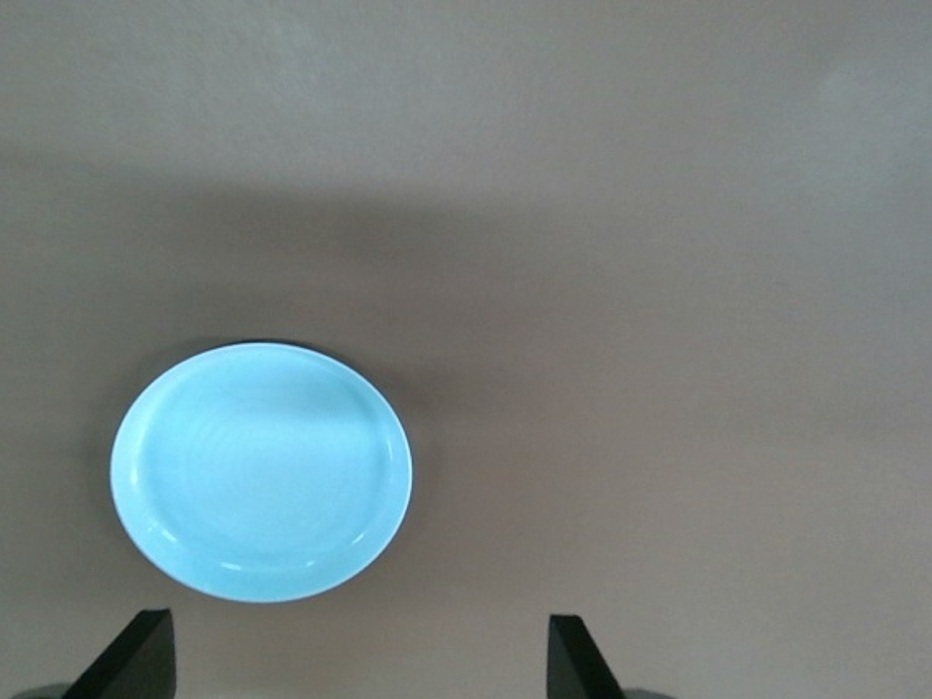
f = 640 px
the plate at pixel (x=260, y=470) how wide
roughly 18.9 centimetres
